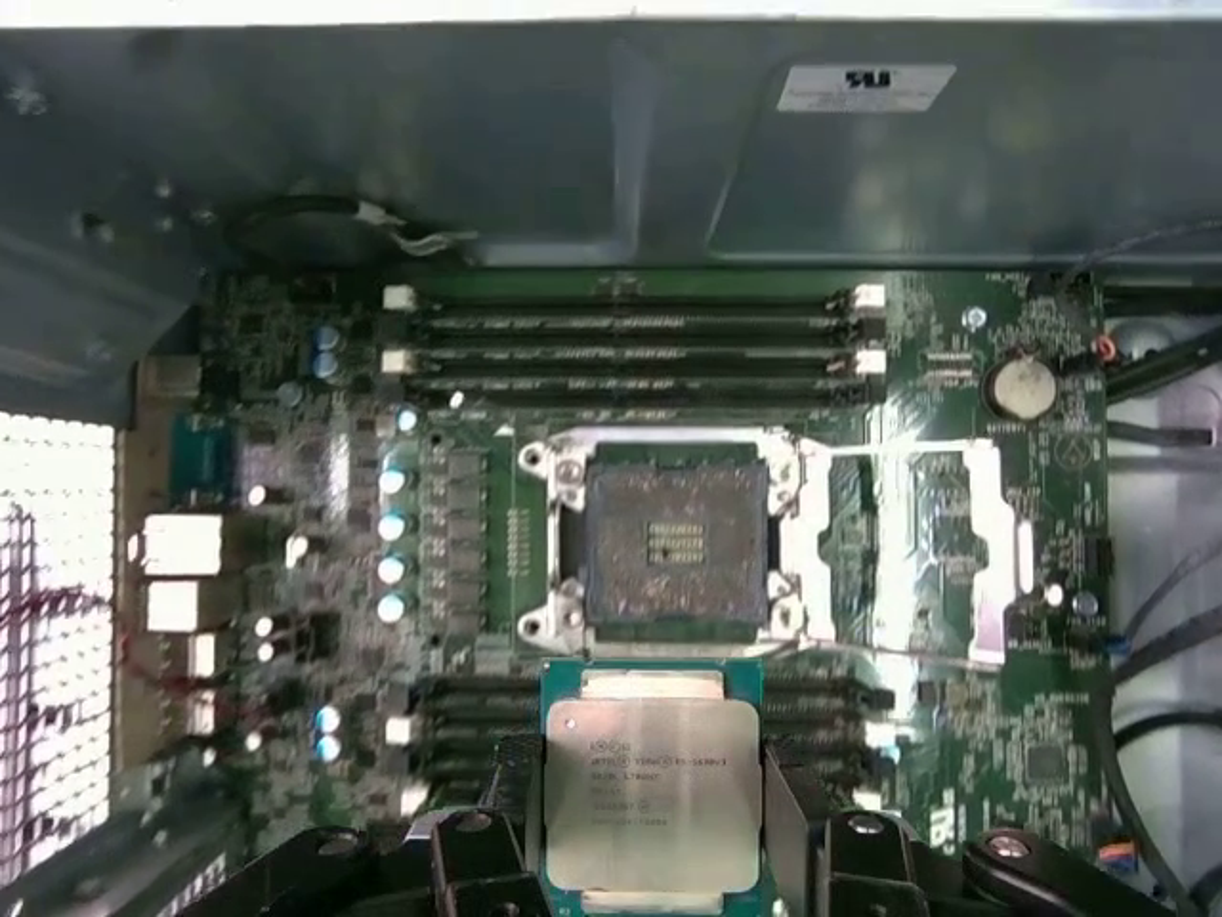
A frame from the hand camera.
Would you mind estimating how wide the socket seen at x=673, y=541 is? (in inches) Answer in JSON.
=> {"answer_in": 2.3}
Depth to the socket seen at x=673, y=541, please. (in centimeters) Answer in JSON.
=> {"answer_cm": 24.7}
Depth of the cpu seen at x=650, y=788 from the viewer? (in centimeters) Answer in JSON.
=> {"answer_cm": 14.9}
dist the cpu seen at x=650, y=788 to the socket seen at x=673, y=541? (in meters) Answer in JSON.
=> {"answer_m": 0.106}
